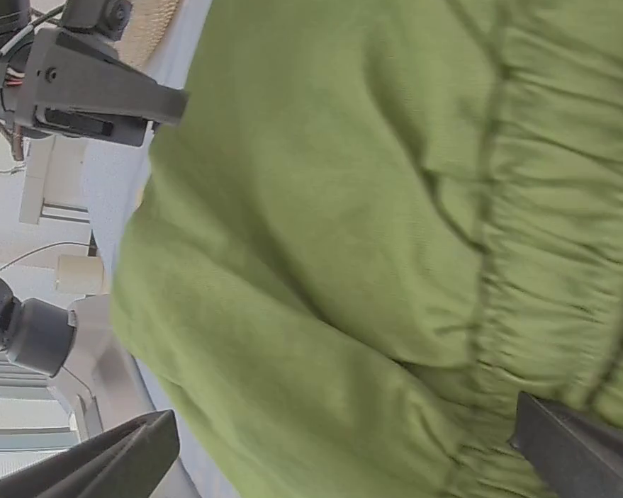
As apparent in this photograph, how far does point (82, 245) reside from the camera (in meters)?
3.181

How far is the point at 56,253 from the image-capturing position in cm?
304.3

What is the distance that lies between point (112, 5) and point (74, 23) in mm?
25

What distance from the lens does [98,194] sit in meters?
0.626

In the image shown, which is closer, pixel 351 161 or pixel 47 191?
pixel 351 161

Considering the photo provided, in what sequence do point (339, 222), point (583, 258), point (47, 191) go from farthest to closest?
1. point (47, 191)
2. point (339, 222)
3. point (583, 258)

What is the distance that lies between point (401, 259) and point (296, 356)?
0.148ft

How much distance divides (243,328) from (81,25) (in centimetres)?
20.3

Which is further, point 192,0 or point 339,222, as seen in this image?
point 192,0

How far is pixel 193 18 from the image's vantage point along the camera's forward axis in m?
0.348

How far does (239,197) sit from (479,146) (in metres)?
0.106

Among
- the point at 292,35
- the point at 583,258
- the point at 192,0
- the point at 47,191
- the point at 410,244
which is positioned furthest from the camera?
the point at 47,191

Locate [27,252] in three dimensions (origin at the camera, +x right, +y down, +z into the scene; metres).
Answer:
(-2.553, 0.049, 2.854)

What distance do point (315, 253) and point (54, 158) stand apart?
3495mm

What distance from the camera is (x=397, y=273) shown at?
0.110 meters

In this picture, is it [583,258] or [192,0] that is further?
[192,0]

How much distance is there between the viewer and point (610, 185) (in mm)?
68

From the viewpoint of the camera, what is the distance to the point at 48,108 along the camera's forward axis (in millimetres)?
161

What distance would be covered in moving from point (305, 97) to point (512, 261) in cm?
10.1

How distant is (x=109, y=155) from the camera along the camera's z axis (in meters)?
0.611

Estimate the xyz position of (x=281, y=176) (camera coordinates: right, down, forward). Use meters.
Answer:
(-0.012, -0.029, 0.149)

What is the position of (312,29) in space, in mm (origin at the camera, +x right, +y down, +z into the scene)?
(-1, -92, 140)

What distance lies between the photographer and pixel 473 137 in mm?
90
